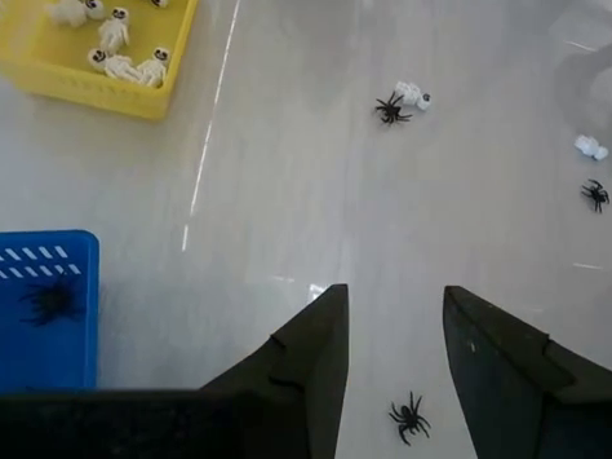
How far forward, along the gripper's axis, is the black spider located at 54,300 from the tips of the jaws? The black spider located at 54,300: 11.8 cm.
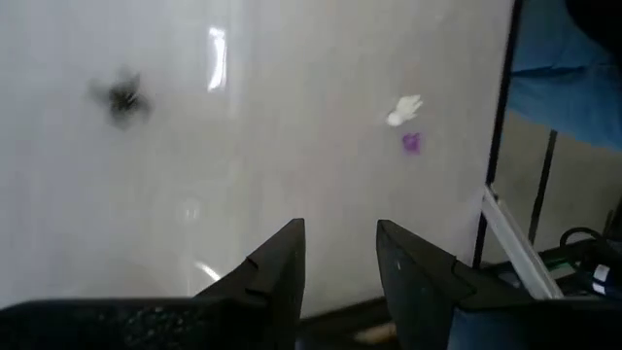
How far forward, along the gripper's axis, is the spider located at 122,97 from the tips of the jaws? The spider located at 122,97: 10.0 cm.
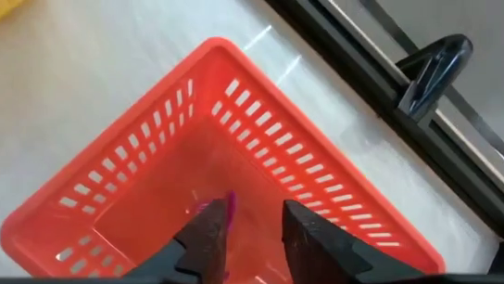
How far forward, along the gripper's axis, is the orange basket located at 123,186 from the tips of the jaws? The orange basket located at 123,186: 4.5 cm.
